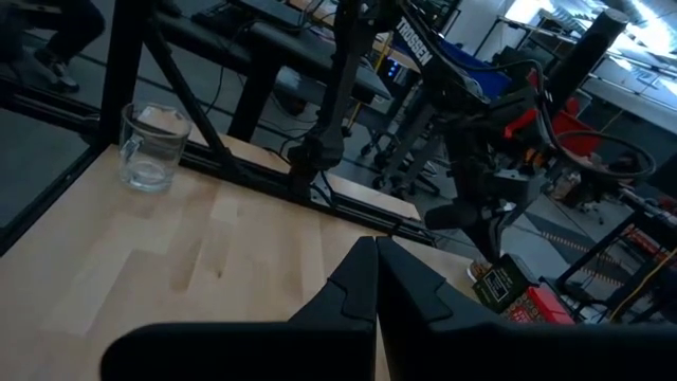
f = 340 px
- depth from camera for the spot at (x=627, y=269)
- 3.27 m.
- What depth would a depth sensor at the camera report for the spot at (x=485, y=77)?
- 2.57 m.
- Camera-to-spot at (x=601, y=279) range?
- 3.00 m.
- Where along the depth axis is the spot at (x=661, y=303), counting from the camera?
- 2.38 m.
- The spot at (x=509, y=127) or the spot at (x=605, y=20), farther from camera?
- The spot at (x=605, y=20).
- Camera distance of the spot at (x=36, y=304)?
- 0.37 m.
